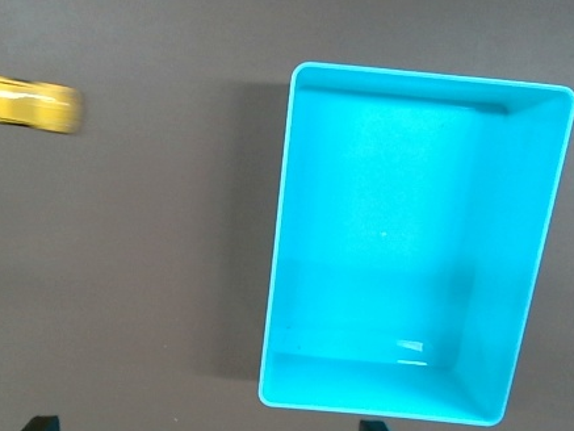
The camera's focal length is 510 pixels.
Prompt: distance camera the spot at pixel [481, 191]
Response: I'd estimate 569 millimetres.

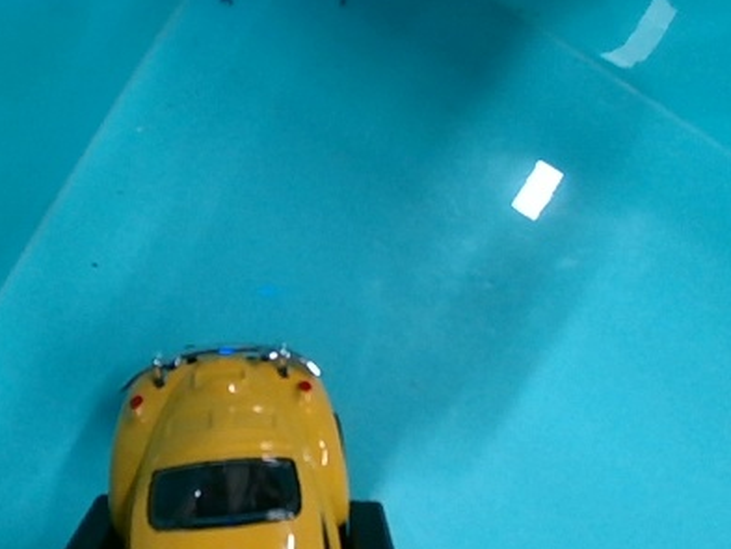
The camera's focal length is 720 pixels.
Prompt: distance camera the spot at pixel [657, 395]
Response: I'd estimate 187 millimetres.

